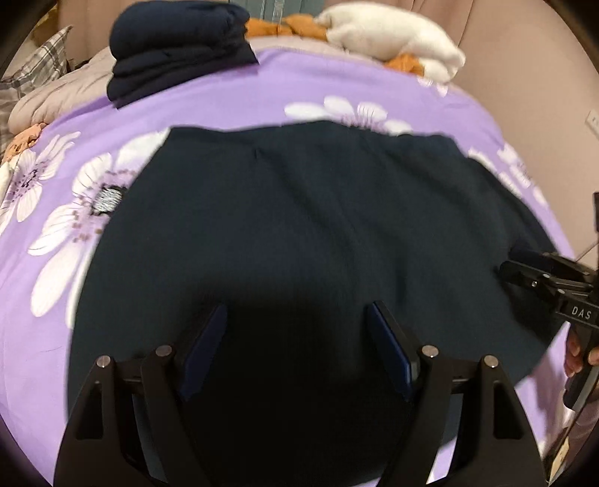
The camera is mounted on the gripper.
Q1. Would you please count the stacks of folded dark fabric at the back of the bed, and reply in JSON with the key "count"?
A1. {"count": 1}

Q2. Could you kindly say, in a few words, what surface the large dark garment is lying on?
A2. A bed with a floral sheet

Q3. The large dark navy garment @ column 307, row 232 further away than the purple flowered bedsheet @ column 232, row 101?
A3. no

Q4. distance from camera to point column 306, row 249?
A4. around 6.0 inches

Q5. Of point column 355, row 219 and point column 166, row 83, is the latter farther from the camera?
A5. yes

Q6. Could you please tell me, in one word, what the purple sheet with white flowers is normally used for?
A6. Bedding

